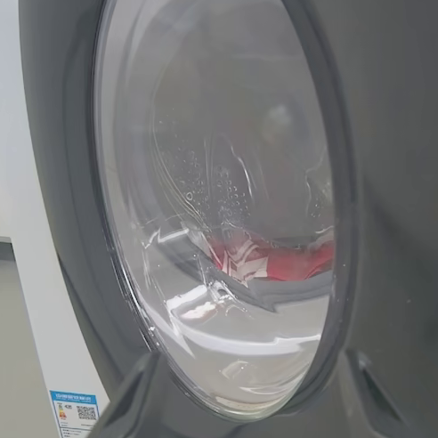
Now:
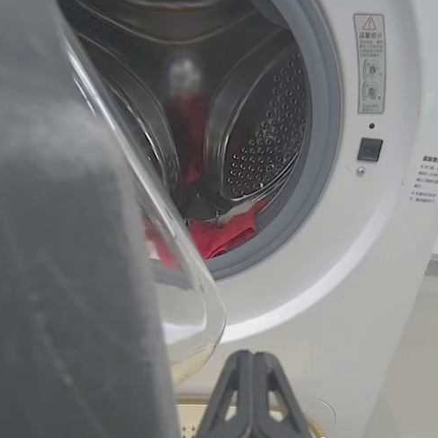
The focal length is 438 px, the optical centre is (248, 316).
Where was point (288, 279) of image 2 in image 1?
hidden
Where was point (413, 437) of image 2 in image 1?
out of view
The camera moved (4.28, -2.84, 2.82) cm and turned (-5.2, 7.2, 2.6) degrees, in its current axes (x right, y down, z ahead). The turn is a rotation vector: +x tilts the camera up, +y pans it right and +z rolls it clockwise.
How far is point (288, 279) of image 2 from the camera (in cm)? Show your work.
Match in image 1: hidden, so can't triangulate
Estimated depth ~ 43.4 cm
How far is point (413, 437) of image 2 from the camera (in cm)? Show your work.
Match in image 1: out of view, so can't triangulate
Estimated depth ~ 67.0 cm
